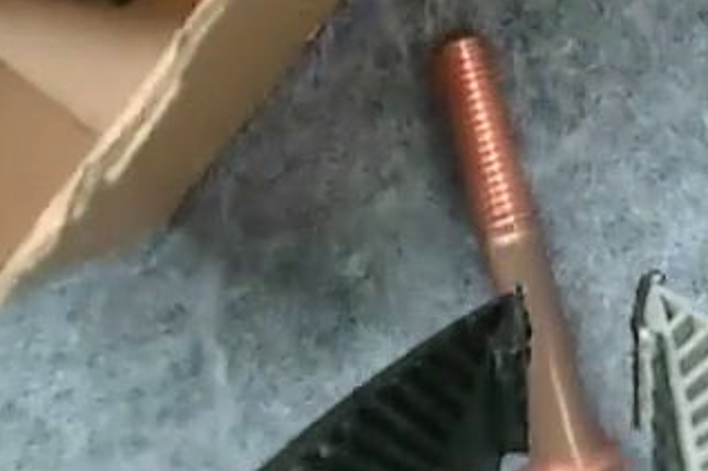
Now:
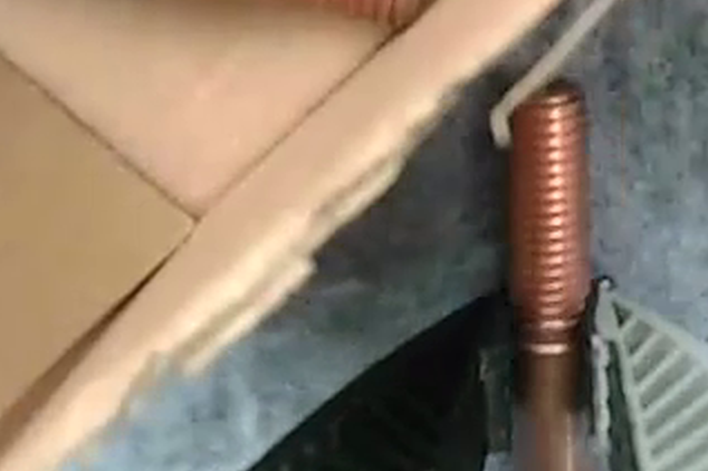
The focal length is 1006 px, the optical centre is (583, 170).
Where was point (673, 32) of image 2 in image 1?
[502, 3]
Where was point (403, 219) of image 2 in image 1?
[321, 181]
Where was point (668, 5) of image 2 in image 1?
out of view
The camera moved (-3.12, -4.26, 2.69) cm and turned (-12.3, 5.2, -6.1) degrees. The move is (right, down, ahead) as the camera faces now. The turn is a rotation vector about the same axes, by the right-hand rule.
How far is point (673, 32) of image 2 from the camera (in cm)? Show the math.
Same point in image 1: (502, 3)
Lens distortion: small
With the camera's turn undone = (502, 3) rotated by (12.3, -5.2, 6.1) degrees = (433, -247)
Disparity in y = -247 - 32 = -279 px
Pixels from centre = -247 - 170 = -417 px
Depth = (focal length * move down - pixels from centre * move ahead) / disparity = (1006 * (-4.26) - (-417) * 2.69) / (-279) = (-4285.56 - (-1121.73)) / (-279) = -3163.83 / (-279) = 11.3 cm
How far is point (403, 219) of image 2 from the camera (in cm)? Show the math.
Same point in image 1: (321, 181)
Lens distortion: small
With the camera's turn undone = (321, 181) rotated by (12.3, -5.2, 6.1) degrees = (225, -75)
Disparity in y = -75 - 219 = -294 px
Pixels from centre = -75 - 170 = -245 px
Depth = (focal length * move down - pixels from centre * move ahead) / disparity = (1006 * (-4.26) - (-245) * 2.69) / (-294) = (-4285.56 - (-659.05)) / (-294) = -3626.51 / (-294) = 12.3 cm
